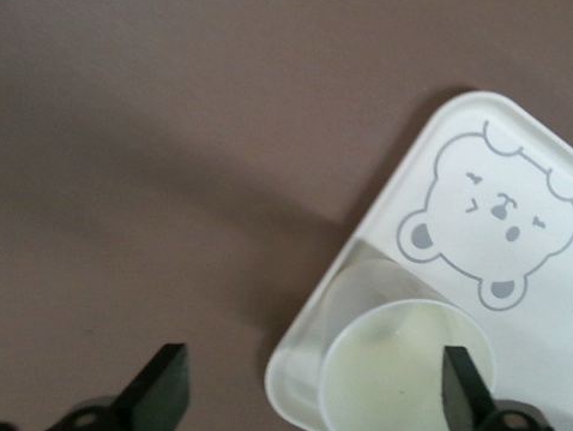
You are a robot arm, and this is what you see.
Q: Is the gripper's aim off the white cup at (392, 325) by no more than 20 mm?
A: No.
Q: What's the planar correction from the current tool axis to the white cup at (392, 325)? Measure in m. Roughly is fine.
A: To center the white cup at (392, 325) on the tool axis, the gripper moves 0.04 m to the right and 0.02 m down.
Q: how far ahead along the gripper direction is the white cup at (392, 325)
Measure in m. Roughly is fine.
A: In the pointing direction, the distance still to close between the jaws and the white cup at (392, 325) is 0.10 m.
